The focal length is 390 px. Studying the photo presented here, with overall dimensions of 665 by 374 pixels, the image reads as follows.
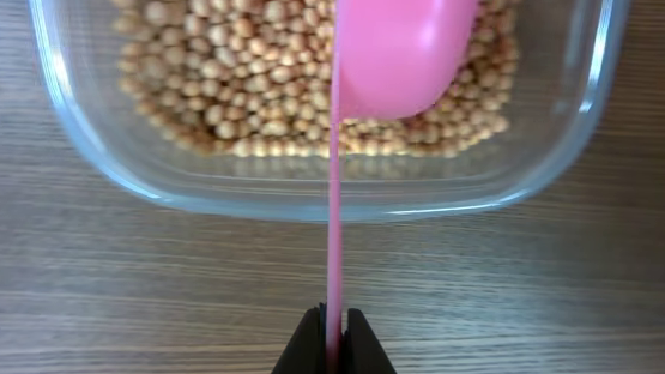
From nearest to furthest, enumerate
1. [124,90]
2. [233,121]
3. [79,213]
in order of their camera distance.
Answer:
[124,90], [233,121], [79,213]

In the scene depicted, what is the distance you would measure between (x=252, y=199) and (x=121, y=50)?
5.8 centimetres

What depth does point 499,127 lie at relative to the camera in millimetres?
144

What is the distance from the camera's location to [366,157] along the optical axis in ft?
0.48

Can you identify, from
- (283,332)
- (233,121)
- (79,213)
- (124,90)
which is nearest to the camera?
(124,90)

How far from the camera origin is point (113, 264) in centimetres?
19.1

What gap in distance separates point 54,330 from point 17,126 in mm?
103

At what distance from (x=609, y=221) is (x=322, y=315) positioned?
203 mm

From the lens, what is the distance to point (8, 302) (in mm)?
190

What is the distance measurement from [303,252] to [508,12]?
5.48 inches

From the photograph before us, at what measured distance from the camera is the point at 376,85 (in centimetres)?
11.8

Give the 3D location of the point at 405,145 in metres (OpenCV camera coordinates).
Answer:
(0.028, -0.016, 0.150)

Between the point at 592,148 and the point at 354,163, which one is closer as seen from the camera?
the point at 354,163

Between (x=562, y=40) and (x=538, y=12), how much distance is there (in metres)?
0.02

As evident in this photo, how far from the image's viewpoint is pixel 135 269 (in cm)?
19.3

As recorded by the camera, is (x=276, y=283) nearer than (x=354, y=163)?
No

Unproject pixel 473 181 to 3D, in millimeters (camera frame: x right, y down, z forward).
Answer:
(48, -2, 130)

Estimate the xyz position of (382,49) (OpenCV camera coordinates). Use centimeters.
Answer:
(1.5, -4.0, 11.2)

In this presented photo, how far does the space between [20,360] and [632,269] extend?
13.41 inches

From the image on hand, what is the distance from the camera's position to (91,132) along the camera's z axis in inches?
4.13

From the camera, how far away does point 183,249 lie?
0.19 meters

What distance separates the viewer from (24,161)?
0.569ft

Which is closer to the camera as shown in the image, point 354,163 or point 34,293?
point 354,163
